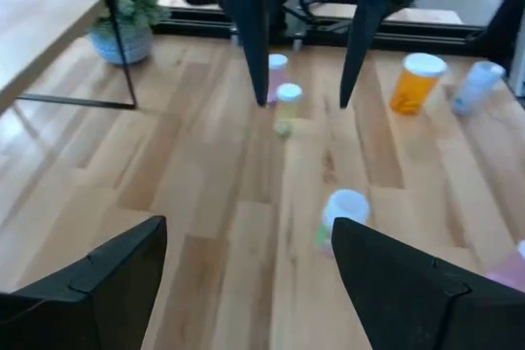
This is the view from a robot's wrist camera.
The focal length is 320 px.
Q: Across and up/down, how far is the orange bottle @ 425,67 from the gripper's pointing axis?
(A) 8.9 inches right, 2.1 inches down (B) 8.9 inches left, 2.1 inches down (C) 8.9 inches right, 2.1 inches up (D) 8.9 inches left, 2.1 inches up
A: C
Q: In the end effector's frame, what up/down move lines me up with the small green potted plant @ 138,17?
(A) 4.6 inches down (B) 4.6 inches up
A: B
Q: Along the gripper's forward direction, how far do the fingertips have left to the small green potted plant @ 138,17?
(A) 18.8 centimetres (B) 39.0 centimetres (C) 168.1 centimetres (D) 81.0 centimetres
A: B
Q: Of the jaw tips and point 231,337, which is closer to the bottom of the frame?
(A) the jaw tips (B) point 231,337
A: B
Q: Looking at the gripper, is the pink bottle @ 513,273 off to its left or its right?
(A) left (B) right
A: B
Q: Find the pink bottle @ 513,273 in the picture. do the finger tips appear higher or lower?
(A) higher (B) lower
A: A
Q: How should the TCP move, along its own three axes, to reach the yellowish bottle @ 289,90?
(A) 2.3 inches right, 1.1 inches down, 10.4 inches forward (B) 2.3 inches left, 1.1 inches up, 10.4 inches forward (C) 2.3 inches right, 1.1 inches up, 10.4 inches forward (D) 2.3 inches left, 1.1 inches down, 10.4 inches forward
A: C
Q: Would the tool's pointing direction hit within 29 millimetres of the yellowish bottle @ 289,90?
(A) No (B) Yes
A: A
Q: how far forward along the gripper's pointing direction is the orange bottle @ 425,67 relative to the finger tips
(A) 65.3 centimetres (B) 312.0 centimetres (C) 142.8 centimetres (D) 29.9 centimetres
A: D
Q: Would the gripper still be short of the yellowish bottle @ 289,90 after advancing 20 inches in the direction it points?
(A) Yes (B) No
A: B
